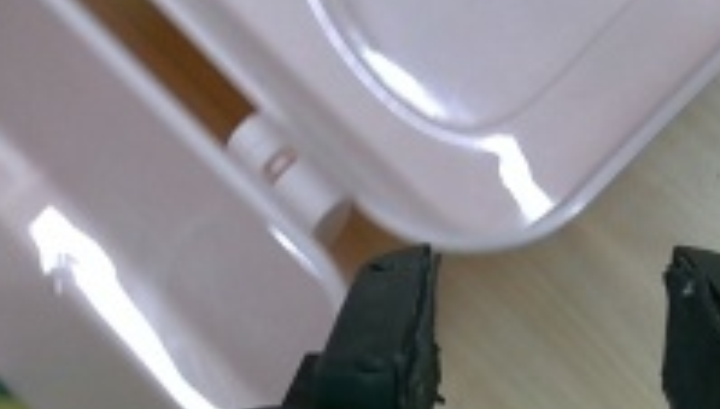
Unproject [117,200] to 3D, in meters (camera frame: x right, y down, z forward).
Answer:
(-0.077, -0.001, 0.270)

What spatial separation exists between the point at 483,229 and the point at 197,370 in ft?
0.48

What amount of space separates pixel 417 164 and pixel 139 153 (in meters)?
0.15

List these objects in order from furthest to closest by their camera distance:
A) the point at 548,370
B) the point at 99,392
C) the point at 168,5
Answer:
the point at 99,392 → the point at 548,370 → the point at 168,5

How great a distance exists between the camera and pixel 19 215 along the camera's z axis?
275 millimetres

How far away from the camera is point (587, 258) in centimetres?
23.9

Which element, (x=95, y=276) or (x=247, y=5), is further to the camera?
(x=95, y=276)

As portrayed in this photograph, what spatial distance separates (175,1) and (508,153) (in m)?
0.06

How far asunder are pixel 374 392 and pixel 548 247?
7.00 inches

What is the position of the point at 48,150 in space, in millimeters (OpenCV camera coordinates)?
(-99, -17, 277)

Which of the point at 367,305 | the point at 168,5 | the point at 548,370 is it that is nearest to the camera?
the point at 367,305

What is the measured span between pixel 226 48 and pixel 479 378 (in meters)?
0.14

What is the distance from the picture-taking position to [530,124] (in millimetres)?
145

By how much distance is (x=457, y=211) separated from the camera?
140 mm

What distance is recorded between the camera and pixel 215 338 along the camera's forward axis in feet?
0.84

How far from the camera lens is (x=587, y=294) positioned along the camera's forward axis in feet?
0.78

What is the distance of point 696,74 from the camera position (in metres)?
0.13

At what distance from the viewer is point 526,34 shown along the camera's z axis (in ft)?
0.52

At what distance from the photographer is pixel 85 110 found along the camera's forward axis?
276mm

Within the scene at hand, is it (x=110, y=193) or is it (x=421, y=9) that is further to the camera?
(x=110, y=193)

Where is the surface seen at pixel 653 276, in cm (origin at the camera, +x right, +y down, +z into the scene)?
(9.1, 2.2, 23.4)

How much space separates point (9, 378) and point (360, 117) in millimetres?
179

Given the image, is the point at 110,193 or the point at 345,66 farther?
the point at 110,193
